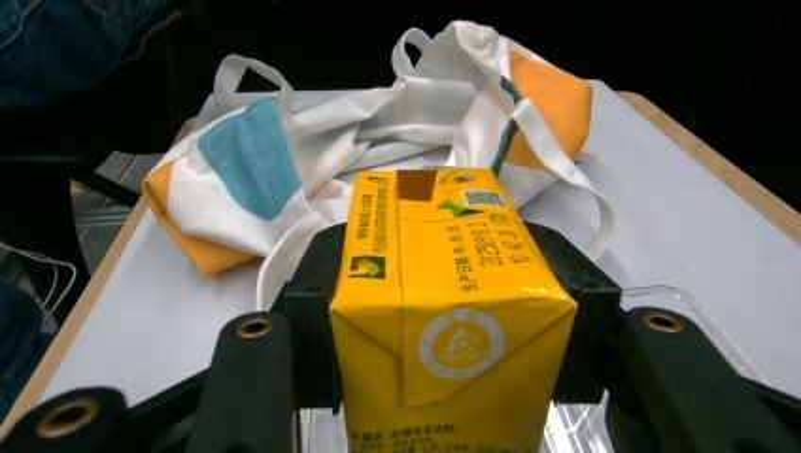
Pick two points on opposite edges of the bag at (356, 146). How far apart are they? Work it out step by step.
Actual span ~ 31.2 cm
Edges: (165, 155), (586, 136)
Span in the image = sqrt((586 - 165)**2 + (155 - 136)**2) = 421 px
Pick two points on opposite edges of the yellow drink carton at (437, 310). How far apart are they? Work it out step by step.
Actual span ~ 4.0 cm
Edges: (331, 310), (575, 310)
Span in the image = 575 - 331 = 244 px
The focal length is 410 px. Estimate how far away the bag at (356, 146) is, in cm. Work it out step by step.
Distance = focal length * actual span / span in the image = 410 * 31.2 / 421 = 30.4 cm
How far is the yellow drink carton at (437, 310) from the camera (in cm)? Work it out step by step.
Distance = focal length * actual span / span in the image = 410 * 4.0 / 244 = 6.7 cm
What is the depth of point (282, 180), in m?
0.23
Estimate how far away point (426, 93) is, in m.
0.37
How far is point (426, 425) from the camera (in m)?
0.08
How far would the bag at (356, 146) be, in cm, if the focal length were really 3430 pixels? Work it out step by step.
Distance = focal length * actual span / span in the image = 3430 * 31.2 / 421 = 254.2 cm
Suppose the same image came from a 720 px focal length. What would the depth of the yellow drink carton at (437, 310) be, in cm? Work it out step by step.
Distance = focal length * actual span / span in the image = 720 * 4.0 / 244 = 11.8 cm
